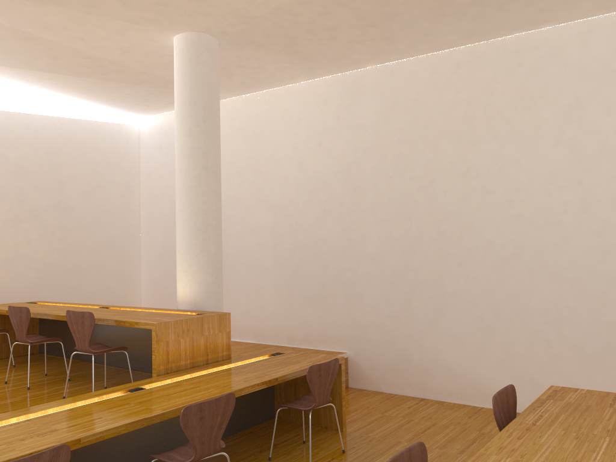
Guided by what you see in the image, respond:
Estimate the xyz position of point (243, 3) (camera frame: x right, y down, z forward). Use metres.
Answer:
(-0.53, -1.90, 4.44)

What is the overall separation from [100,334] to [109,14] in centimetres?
312

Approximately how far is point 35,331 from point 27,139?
2.44m

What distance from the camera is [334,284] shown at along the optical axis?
597cm

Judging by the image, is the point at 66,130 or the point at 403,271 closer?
the point at 403,271

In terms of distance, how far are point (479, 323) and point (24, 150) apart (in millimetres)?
5814

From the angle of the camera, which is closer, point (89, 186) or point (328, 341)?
point (328, 341)

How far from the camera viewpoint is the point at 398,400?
17.2 ft

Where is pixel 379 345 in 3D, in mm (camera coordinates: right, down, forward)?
(757, 1207, 5619)

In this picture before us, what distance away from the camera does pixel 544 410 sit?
2.79m

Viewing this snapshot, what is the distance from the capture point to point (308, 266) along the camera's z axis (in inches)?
244

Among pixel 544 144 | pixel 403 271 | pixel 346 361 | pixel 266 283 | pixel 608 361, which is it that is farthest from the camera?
pixel 266 283

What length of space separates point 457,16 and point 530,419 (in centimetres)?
336

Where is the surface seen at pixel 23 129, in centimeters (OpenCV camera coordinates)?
(-361, -129, 677)

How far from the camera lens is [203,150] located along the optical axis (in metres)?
4.91

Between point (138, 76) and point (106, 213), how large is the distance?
232cm

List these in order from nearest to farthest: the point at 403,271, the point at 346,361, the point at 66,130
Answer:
the point at 403,271
the point at 346,361
the point at 66,130

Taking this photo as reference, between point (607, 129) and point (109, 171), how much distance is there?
630 cm

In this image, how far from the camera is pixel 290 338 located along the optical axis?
633 centimetres

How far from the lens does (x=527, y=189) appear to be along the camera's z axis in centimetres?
477

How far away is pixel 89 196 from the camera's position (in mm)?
7457

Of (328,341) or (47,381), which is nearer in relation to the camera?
(47,381)

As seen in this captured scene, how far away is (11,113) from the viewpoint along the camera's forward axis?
6663 mm
